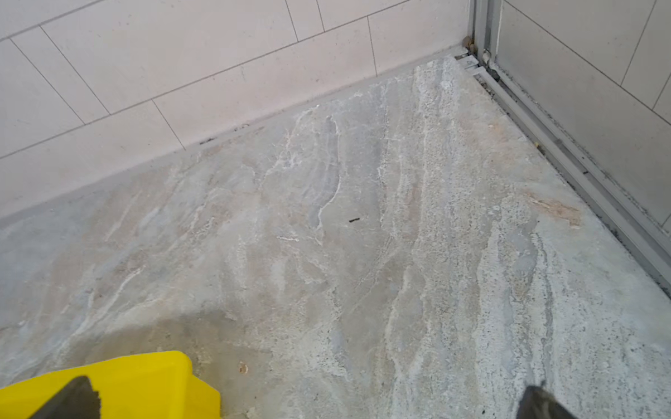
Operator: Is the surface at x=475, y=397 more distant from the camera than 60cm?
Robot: no
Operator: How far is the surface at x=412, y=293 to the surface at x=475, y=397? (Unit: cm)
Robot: 8.6cm
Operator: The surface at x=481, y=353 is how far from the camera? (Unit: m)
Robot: 0.295m
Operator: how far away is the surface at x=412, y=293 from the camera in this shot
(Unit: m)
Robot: 0.334m
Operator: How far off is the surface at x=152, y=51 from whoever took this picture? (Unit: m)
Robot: 0.452m
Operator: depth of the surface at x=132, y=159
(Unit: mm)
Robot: 540mm
